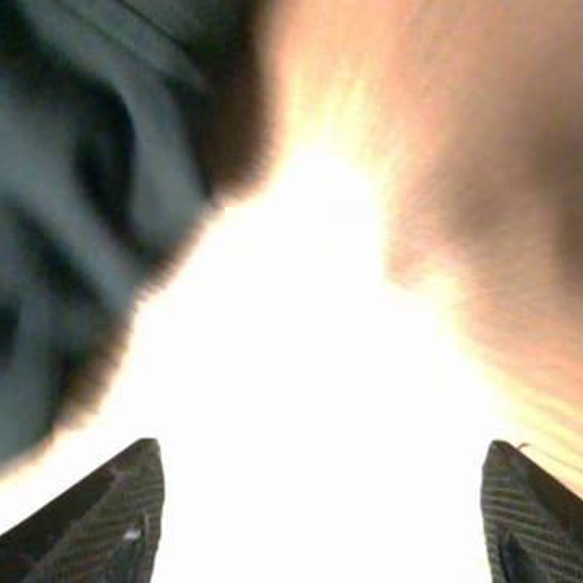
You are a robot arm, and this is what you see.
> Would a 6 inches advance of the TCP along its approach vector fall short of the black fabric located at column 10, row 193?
No
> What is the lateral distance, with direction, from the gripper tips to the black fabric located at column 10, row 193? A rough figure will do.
11 centimeters to the left.
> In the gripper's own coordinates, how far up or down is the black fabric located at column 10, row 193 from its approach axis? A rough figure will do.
3 centimeters up.
